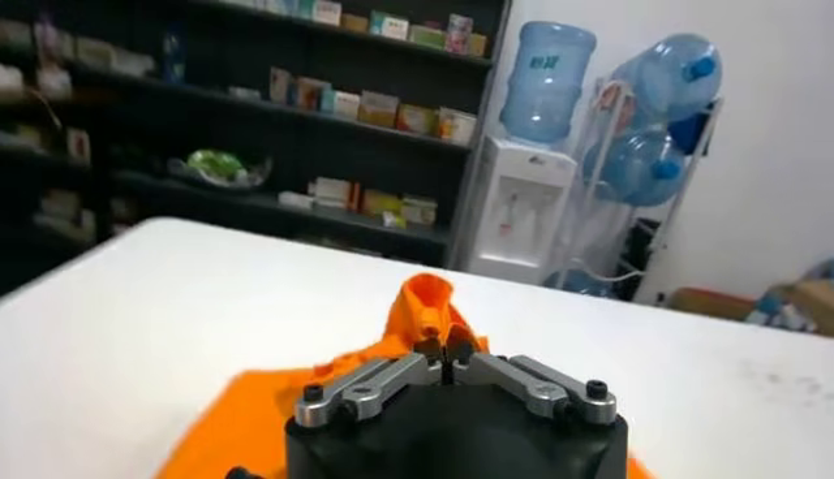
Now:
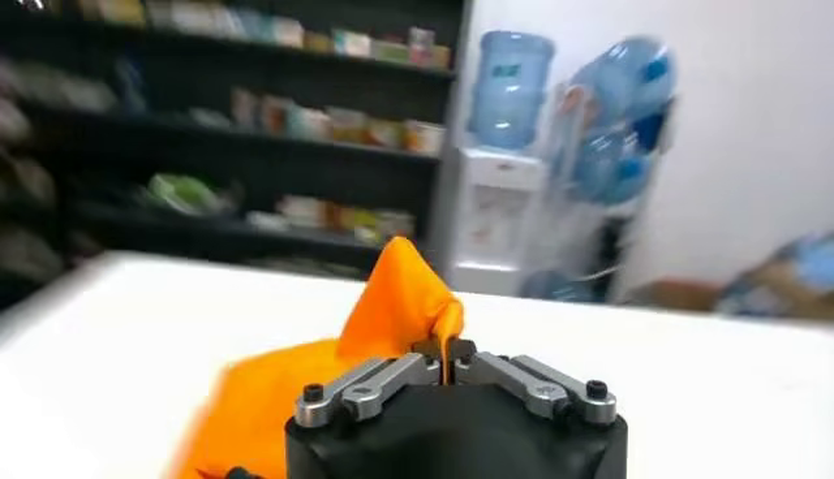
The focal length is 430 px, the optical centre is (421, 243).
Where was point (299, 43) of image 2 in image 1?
[336, 21]
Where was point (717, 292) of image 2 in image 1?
[745, 305]
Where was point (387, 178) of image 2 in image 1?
[416, 165]
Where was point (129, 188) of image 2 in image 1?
[167, 159]
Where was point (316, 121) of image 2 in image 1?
[348, 103]
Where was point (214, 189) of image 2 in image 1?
[247, 165]
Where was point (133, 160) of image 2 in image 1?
[170, 131]
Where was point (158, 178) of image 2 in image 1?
[195, 152]
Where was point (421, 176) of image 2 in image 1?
[450, 165]
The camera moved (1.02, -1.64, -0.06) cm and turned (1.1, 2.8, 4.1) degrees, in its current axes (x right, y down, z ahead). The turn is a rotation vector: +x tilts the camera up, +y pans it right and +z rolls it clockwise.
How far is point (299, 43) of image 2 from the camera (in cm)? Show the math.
In image 1: (336, 21)
Lens distortion: small
With the camera's turn undone = (336, 21) rotated by (-1.1, -2.8, -4.1) degrees = (299, 36)
Parallax in y = 36 - 43 = -7 px, too small to triangulate
Depth by eye ≈ 155.3 cm
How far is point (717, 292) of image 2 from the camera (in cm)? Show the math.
In image 1: (745, 305)
Lens distortion: small
With the camera's turn undone = (745, 305) rotated by (-1.1, -2.8, -4.1) degrees = (718, 289)
Parallax in y = 289 - 292 = -3 px, too small to triangulate
Depth by eye ≈ 214.2 cm
